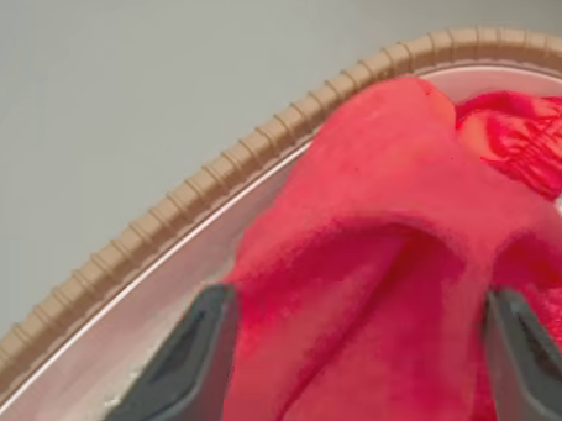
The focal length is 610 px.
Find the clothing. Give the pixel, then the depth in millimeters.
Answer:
(367,342), 114 millimeters

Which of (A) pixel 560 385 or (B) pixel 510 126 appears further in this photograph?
(B) pixel 510 126

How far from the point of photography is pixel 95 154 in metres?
0.361

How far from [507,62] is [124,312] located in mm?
145

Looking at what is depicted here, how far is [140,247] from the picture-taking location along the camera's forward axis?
0.579ft

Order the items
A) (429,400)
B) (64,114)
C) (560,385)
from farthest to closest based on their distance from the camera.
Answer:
1. (64,114)
2. (429,400)
3. (560,385)

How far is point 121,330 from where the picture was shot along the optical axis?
190 millimetres

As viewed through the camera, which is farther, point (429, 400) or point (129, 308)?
point (129, 308)

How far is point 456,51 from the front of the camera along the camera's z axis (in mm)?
195

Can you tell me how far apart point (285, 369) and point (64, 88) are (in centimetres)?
30.9

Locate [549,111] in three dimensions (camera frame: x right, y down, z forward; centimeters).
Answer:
(8.4, -3.1, 18.4)

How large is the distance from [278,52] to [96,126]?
0.388ft

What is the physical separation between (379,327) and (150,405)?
51mm

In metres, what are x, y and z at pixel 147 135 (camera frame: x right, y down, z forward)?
(-0.076, -0.044, 0.366)

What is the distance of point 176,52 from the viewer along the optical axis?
15.40 inches

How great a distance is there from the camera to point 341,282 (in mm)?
116

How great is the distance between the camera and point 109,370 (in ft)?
0.641

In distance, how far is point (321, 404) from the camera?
11.6 centimetres
